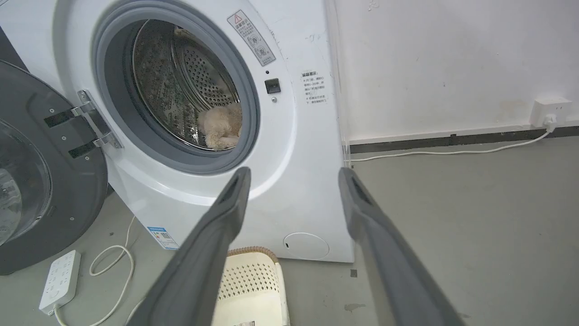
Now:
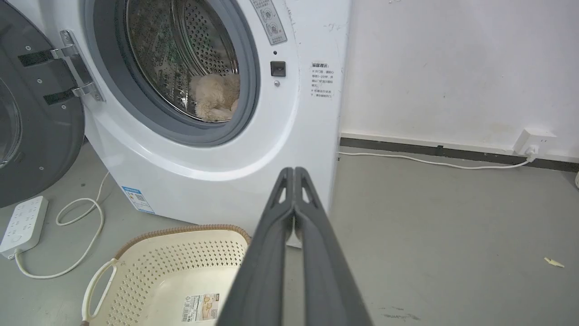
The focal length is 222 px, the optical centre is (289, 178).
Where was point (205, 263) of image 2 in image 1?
[236, 291]
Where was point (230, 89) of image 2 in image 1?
[234, 117]
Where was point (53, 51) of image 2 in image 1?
[73, 110]
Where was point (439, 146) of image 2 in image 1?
[452, 134]
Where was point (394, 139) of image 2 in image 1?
[403, 137]
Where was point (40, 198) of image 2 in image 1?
[73, 252]
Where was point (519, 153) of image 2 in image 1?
[537, 126]
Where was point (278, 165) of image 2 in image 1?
[289, 178]
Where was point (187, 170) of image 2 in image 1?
[204, 199]
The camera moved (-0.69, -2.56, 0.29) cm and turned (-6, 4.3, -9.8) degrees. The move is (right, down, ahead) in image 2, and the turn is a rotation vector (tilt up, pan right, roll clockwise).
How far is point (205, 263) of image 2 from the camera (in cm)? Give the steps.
Same point in image 1: (236, 291)
Lens distortion: small
Without the rotation = (236, 291) rotated by (6, -4.3, 9.8) degrees = (205, 254)
Shift in y = 254 - 263 = -9 px, too small to triangulate
Depth by eye ~ 61.1 cm
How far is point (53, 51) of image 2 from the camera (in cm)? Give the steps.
Same point in image 1: (73, 110)
Lens distortion: too large to triangulate
Depth by eye ~ 39.8 cm
